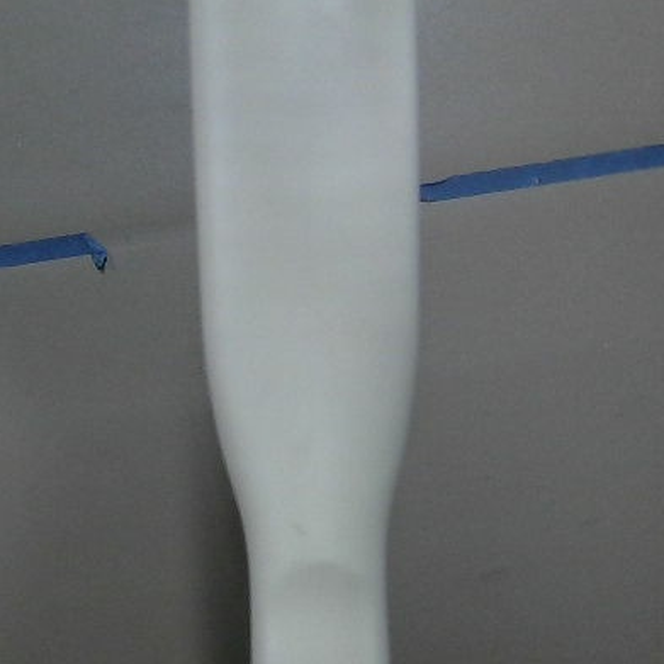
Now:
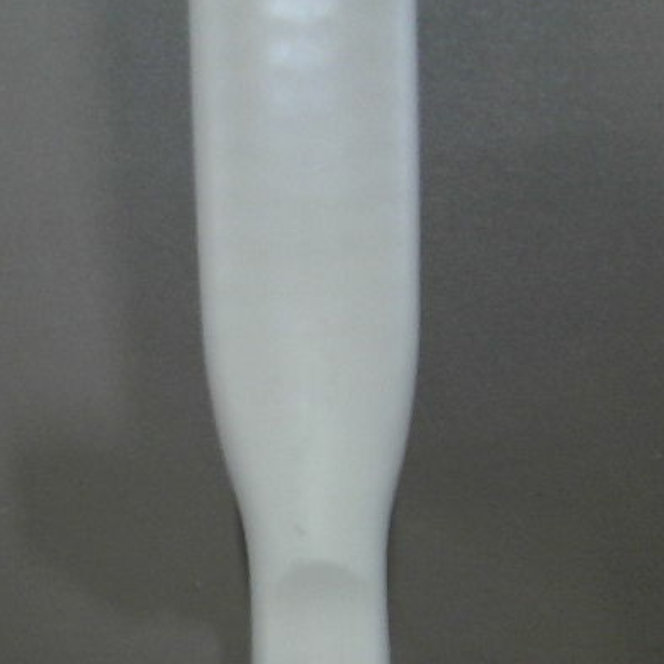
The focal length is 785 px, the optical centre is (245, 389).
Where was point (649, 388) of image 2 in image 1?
out of view
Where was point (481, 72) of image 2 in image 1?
out of view
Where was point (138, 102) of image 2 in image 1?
out of view
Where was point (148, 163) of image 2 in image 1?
out of view
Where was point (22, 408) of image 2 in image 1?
out of view
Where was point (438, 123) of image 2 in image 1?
out of view
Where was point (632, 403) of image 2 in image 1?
out of view
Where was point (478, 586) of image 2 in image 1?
out of view
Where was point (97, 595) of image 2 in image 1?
out of view
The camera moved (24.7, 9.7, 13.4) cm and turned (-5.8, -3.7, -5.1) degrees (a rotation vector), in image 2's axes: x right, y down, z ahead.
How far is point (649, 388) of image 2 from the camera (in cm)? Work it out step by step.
In image 1: out of view, so can't triangulate
Estimated depth: about 19.0 cm
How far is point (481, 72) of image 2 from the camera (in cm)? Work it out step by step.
In image 1: out of view, so can't triangulate
Estimated depth: about 18.9 cm
